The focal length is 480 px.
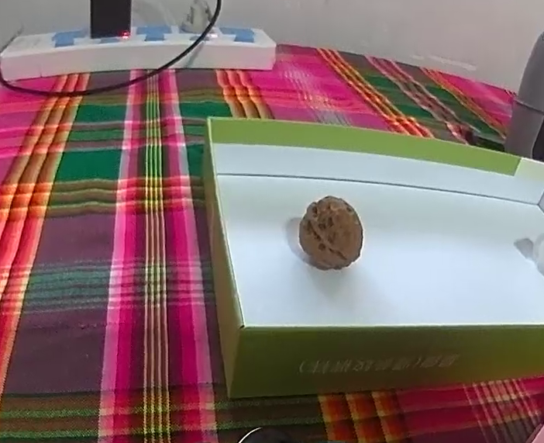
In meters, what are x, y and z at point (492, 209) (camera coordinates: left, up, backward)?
(-0.142, 0.013, -0.289)

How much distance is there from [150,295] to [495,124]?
1.360 feet

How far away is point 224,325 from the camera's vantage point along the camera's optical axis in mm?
161

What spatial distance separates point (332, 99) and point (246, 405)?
1.011 ft

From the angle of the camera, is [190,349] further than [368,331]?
Yes

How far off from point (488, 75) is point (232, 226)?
1.863 ft

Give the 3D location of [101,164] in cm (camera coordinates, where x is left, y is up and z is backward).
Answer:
(9.6, 3.6, -26.2)

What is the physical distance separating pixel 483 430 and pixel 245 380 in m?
0.093

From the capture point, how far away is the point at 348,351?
5.71 inches

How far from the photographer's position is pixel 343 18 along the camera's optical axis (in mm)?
578

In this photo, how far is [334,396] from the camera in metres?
0.159

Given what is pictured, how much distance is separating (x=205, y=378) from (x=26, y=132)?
0.746 ft

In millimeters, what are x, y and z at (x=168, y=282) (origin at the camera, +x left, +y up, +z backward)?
(43, -24, -193)

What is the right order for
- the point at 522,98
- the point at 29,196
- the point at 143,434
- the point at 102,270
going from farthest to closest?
the point at 522,98 > the point at 29,196 > the point at 102,270 > the point at 143,434

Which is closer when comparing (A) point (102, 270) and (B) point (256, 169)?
(A) point (102, 270)

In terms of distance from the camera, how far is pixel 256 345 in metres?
0.137

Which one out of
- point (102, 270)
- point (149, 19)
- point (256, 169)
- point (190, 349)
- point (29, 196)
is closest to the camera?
point (190, 349)

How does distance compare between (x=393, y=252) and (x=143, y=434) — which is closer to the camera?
(x=143, y=434)

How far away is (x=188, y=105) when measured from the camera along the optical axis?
1.136ft

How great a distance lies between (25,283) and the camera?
0.181m

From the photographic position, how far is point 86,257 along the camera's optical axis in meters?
0.200

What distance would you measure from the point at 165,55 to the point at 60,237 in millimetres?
254

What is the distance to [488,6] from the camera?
57.1 cm
